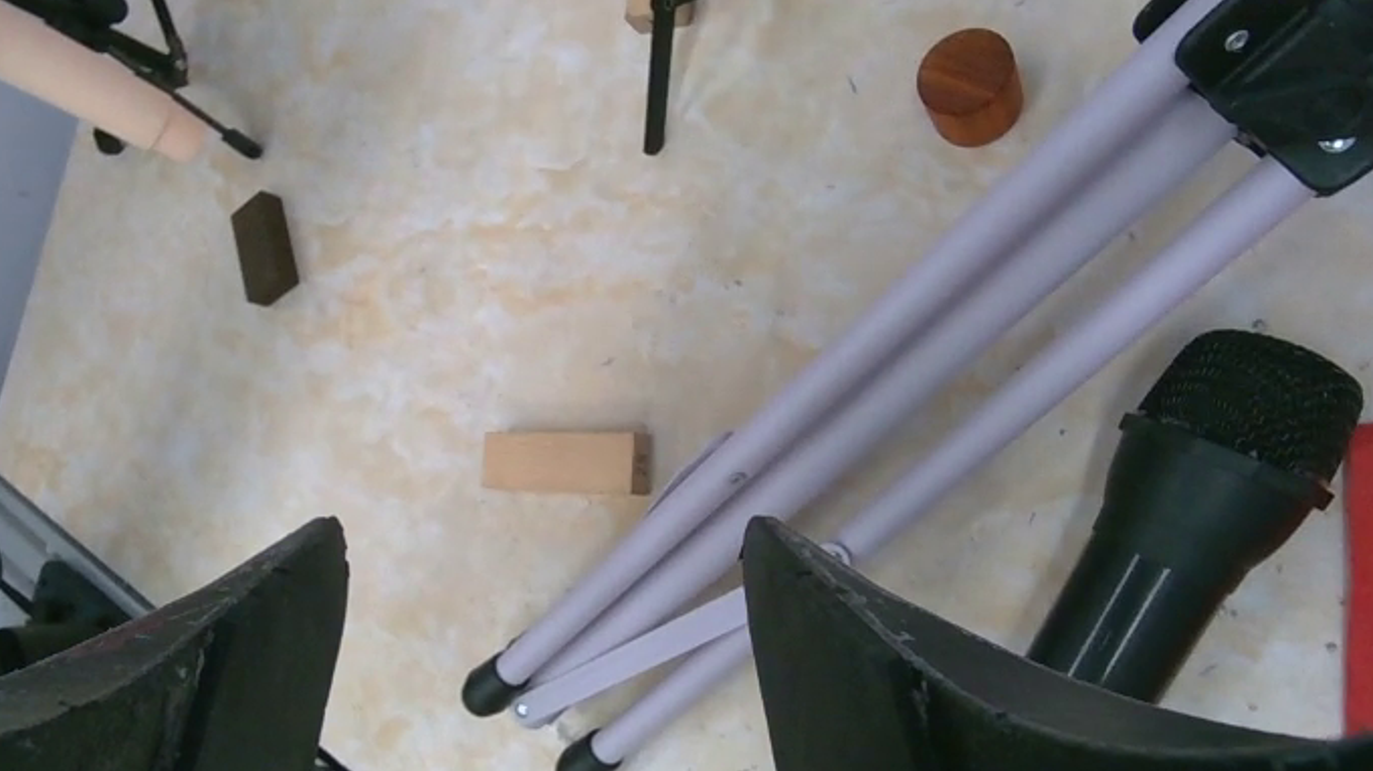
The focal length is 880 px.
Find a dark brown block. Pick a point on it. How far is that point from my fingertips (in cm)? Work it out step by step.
Where the fingertips would meet: at (544, 534), depth ≈ 14.9 cm
Dark brown block: at (261, 216), depth ≈ 49.4 cm
Ahead = object depth − fingertip depth = 49.4 − 14.9 = 34.5 cm
Right of the fingertips ≈ -17.0 cm
Down from the fingertips ≈ -13.2 cm
Straight-line distance = √(ahead² + right² + down²) = √(34.5² + (-17.0)² + (-13.2)²) = 40.7 cm
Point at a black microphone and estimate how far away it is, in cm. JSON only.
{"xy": [1236, 436], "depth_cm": 21.7}
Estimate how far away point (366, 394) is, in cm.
45.2
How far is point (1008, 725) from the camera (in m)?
0.066
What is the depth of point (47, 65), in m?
0.407
